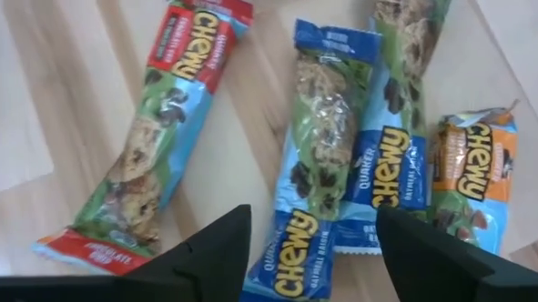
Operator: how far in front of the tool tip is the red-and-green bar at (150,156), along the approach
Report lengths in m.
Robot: About 0.014 m.
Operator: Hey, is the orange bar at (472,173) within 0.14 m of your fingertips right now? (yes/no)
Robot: yes
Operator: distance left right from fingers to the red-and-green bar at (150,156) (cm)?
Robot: Roughly 6.4 cm left for the red-and-green bar at (150,156).
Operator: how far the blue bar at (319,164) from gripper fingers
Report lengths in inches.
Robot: Around 0.8 in, I'd say.
